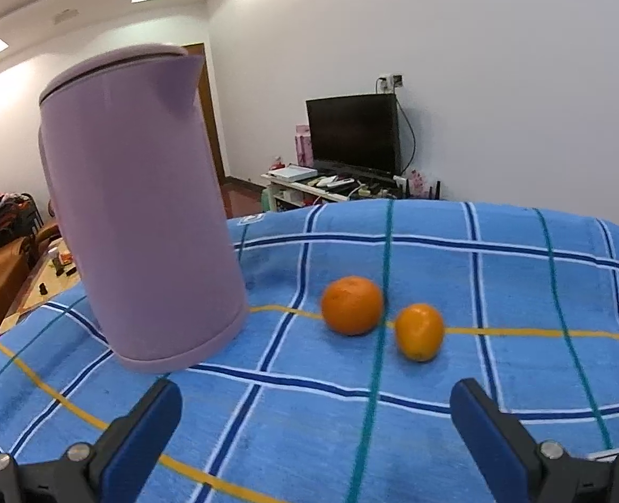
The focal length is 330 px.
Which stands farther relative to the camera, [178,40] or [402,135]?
[178,40]

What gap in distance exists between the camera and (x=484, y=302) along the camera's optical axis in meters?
0.234

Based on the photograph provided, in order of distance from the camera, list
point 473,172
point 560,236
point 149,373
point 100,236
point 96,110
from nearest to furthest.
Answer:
point 96,110
point 100,236
point 149,373
point 560,236
point 473,172

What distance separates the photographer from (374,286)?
0.799 ft

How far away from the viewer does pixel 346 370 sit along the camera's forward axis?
7.97 inches

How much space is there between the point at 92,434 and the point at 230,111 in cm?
404.2

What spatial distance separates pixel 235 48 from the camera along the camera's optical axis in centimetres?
305.6

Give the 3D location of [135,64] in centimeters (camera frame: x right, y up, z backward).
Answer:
(-10.3, 11.5, -15.1)

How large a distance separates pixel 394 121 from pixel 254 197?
239.7 centimetres

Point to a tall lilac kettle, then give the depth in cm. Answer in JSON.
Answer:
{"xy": [141, 202], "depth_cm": 18.3}

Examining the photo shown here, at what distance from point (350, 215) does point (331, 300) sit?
0.108 meters

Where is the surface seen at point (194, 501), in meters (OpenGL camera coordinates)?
(-0.061, -0.126, -0.123)

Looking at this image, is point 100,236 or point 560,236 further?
point 560,236

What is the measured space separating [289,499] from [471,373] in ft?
0.460

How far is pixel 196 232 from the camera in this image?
21.6cm

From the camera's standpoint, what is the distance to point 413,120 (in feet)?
5.169

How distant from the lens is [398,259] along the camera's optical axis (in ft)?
0.895

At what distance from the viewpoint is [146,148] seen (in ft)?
0.572
